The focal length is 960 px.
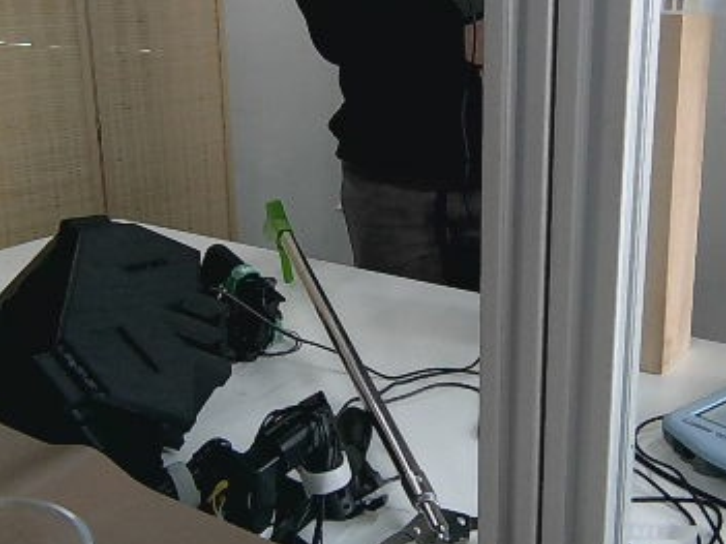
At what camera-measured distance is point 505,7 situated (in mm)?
363

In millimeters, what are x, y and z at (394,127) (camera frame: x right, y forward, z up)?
(47, 1451, 221)

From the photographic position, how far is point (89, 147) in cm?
231.9

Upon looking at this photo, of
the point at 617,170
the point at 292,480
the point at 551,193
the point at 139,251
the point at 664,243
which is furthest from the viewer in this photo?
the point at 664,243

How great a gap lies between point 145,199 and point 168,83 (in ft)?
0.989

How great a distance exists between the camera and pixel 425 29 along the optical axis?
133.8cm

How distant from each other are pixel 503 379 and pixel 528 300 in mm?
41

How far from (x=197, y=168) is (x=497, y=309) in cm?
222.9

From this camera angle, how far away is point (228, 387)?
1.026m

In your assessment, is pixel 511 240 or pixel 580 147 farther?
pixel 511 240

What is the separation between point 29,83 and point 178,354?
5.112ft

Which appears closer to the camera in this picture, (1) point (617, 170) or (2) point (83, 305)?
(1) point (617, 170)

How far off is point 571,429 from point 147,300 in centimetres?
54.0

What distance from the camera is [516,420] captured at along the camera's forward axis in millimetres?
417

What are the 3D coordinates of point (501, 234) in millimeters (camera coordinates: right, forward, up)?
(57, 391, 15)

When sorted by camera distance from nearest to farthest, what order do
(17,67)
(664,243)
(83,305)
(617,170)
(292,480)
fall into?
(617,170)
(292,480)
(83,305)
(664,243)
(17,67)

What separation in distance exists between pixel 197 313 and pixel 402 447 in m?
0.228

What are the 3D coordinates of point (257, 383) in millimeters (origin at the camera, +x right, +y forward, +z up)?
(-113, 1037, -119)

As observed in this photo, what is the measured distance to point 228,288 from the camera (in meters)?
1.082

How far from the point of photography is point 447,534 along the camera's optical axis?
731 mm

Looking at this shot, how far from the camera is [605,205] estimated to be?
0.361 meters

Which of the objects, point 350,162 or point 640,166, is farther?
point 350,162

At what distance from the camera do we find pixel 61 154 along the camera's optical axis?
227.0cm
